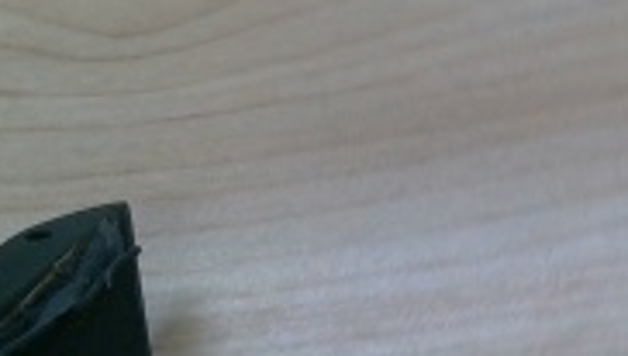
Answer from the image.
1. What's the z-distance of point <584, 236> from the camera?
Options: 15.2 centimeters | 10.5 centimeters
10.5 centimeters
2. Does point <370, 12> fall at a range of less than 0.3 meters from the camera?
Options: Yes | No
Yes
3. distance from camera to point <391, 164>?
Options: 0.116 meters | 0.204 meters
0.116 meters
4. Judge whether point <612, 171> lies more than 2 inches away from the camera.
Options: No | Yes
Yes
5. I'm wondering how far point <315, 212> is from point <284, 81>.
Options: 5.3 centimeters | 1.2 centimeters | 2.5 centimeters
2.5 centimeters
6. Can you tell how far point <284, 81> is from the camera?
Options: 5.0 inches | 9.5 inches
5.0 inches
